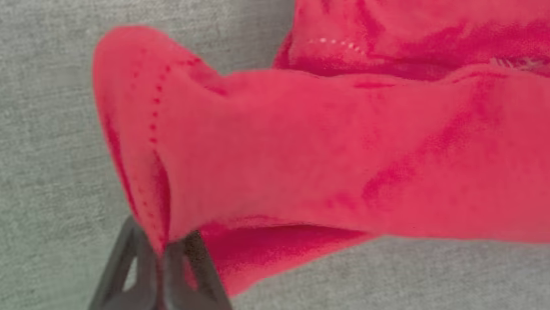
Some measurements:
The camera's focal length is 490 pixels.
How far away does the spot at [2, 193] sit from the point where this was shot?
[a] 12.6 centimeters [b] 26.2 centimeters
a
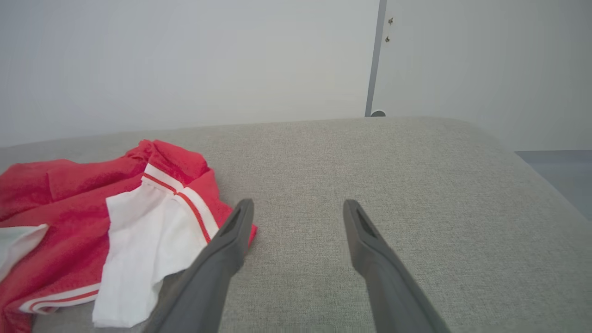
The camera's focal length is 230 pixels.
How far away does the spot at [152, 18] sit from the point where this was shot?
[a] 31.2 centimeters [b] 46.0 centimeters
b
